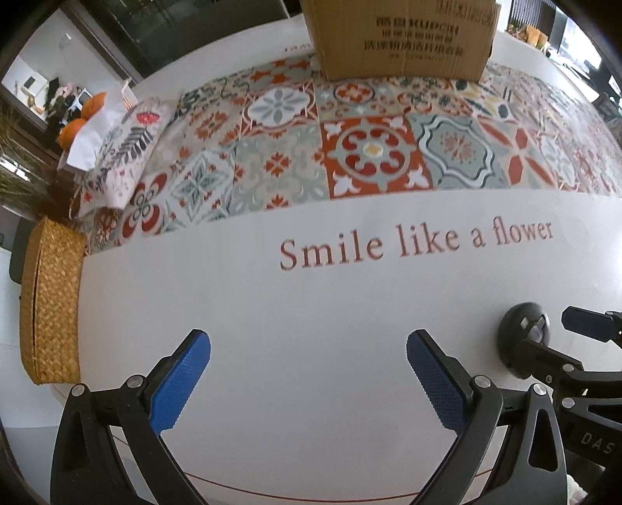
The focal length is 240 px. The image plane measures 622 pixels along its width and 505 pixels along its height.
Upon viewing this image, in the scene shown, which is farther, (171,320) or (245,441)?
(171,320)

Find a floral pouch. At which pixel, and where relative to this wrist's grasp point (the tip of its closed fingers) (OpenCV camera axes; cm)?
(124, 151), offset (-24.8, -18.7, 9.4)

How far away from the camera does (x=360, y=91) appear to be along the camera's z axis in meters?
0.227

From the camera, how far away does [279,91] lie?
9.94 inches

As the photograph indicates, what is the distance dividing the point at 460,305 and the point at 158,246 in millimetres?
296

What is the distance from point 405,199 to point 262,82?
10.53 inches

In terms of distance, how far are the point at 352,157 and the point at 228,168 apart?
128 mm

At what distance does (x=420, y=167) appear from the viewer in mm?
189

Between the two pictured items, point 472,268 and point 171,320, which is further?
point 171,320

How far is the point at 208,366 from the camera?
183 mm

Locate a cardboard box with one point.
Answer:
(400, 39)

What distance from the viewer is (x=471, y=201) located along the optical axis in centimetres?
17.2

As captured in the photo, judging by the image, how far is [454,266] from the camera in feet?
0.538

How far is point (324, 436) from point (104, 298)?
0.310 meters

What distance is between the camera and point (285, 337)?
0.177m

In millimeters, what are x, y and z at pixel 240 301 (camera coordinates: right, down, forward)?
(-56, 31, 192)

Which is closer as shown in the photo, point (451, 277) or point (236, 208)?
point (451, 277)

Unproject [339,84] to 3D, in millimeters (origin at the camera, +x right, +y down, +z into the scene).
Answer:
(39, -228, 237)

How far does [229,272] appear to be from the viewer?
0.200m

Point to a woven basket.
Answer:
(50, 303)
